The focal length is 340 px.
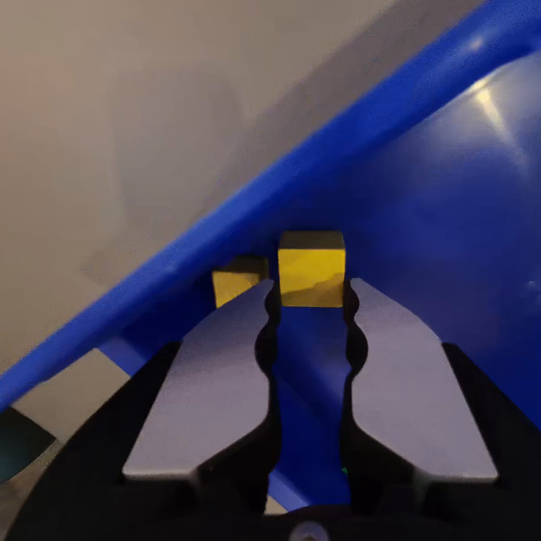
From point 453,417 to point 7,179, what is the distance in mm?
196

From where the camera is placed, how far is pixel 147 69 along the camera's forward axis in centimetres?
14.2

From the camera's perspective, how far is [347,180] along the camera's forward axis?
141 mm

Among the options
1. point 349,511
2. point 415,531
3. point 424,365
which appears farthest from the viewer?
point 349,511

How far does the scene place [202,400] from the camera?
7.6 cm

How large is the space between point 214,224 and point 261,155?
0.328ft

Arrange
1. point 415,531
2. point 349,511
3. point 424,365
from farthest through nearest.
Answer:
point 349,511 → point 424,365 → point 415,531

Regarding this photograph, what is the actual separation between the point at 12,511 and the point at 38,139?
49.68 inches

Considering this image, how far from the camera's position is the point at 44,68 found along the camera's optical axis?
0.488 ft

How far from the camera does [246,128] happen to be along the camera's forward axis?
0.143m

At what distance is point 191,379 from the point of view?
8.2 cm

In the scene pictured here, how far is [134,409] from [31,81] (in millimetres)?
139

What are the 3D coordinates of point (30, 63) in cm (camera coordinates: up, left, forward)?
(7.4, 8.7, 14.9)

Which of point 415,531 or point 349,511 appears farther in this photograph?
point 349,511

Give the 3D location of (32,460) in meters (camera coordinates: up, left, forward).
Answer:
(-0.177, 0.216, 0.327)

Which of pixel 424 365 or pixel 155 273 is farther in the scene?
pixel 424 365

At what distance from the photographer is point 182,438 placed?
0.067 meters

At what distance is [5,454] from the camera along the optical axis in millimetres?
328

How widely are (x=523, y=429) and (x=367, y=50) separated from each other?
0.127m

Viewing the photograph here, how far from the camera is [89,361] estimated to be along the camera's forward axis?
20.7 centimetres

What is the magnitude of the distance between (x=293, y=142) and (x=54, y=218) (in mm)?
115

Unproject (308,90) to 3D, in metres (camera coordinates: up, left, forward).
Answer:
(0.065, -0.015, 0.134)
